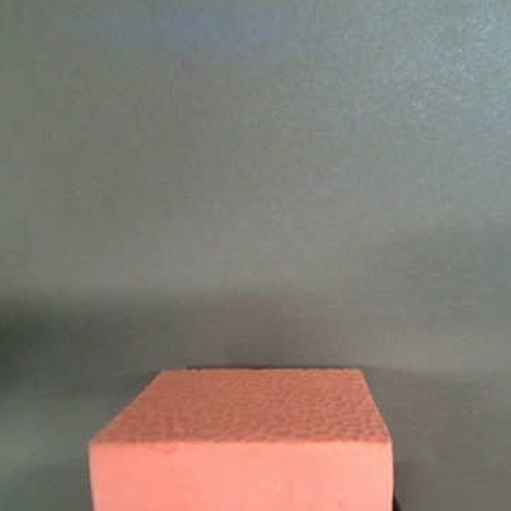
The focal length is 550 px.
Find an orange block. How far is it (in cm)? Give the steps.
Position in the image: (244, 470)
Opposite edges: (93, 491), (392, 491)
Size in the image = 392 - 93 = 299 px
Real size ≈ 6.0 cm
Depth = focal length × real size / size in the image = 550 × 6.0 / 299 = 11.0 cm
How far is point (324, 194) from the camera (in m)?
0.163
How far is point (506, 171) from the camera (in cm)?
16.0
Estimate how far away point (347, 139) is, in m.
0.160
